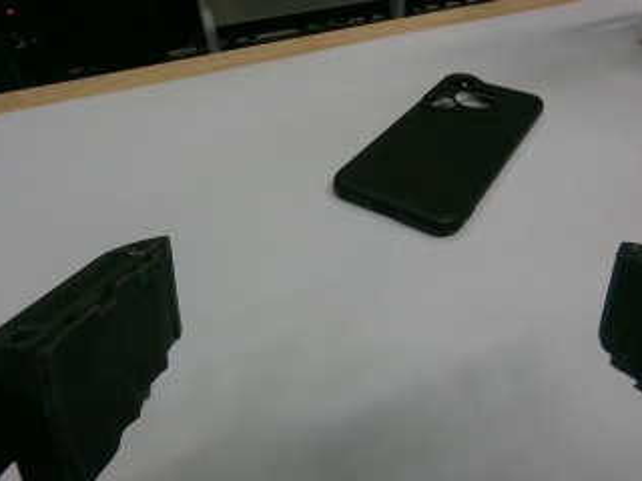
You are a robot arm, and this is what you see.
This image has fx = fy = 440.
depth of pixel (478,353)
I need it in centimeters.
I'd say 17.2 cm.

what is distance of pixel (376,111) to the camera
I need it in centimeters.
31.9 cm from the camera.

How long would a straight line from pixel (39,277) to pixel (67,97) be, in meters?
About 0.256 m, straight-line.

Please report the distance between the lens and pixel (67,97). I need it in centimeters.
Roughly 40.8 cm.

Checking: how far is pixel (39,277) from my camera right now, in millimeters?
Depth: 221 mm.

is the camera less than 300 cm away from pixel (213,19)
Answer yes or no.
Yes

